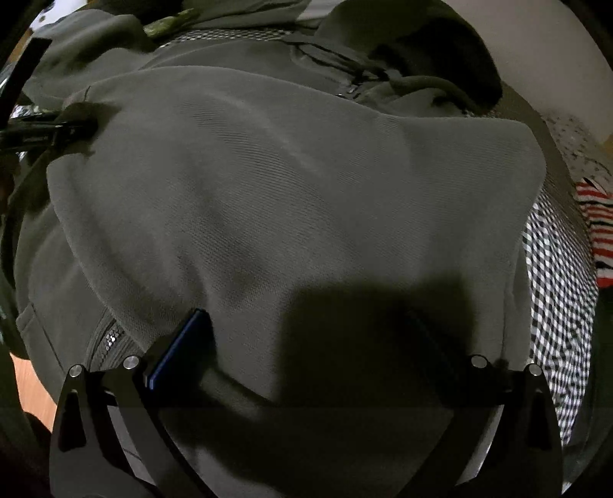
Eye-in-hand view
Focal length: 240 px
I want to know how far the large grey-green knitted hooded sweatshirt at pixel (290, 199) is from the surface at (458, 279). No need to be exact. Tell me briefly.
Close to 102 millimeters.
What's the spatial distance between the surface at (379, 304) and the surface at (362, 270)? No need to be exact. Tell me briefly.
Estimated: 19 millimeters.
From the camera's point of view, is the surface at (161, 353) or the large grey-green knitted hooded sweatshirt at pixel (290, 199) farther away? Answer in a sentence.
My answer is the large grey-green knitted hooded sweatshirt at pixel (290, 199).
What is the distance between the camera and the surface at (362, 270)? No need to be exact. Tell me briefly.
116 millimeters.
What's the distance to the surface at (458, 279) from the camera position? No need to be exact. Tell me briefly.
Close to 108 millimeters.
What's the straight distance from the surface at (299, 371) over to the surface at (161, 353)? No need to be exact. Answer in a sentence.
I'd say 65 millimeters.
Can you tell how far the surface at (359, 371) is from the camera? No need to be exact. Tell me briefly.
103 millimeters, roughly.
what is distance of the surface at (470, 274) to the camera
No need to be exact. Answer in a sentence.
Its depth is about 108 millimeters.
